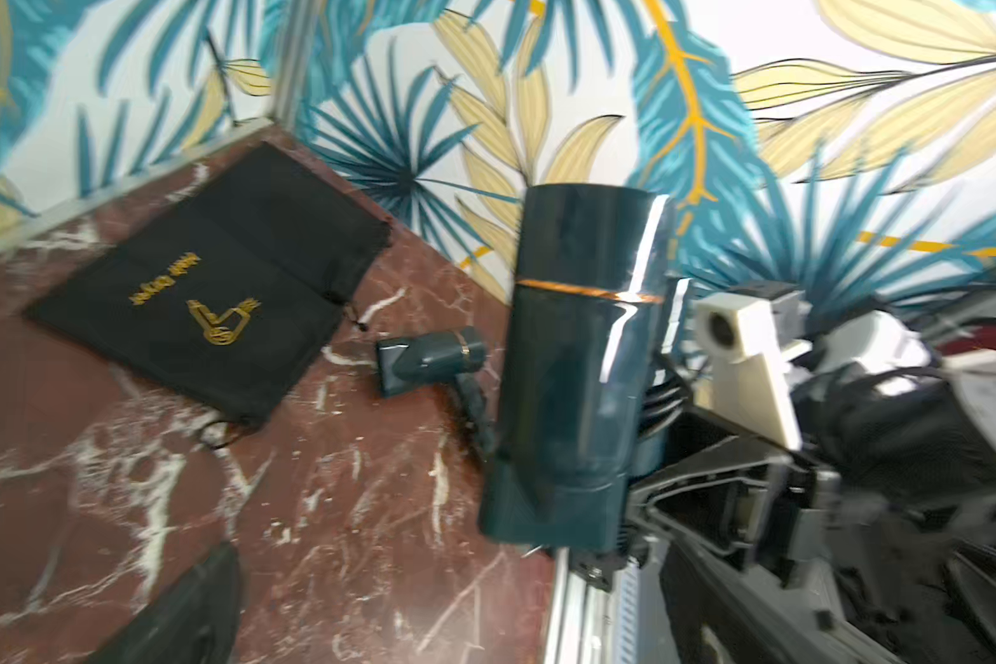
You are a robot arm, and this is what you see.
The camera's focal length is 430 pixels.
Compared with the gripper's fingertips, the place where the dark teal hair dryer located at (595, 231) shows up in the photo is higher.
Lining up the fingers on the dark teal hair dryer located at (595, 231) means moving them 56 millimeters right and 39 millimeters up.
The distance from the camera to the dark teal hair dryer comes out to 167 millimeters.
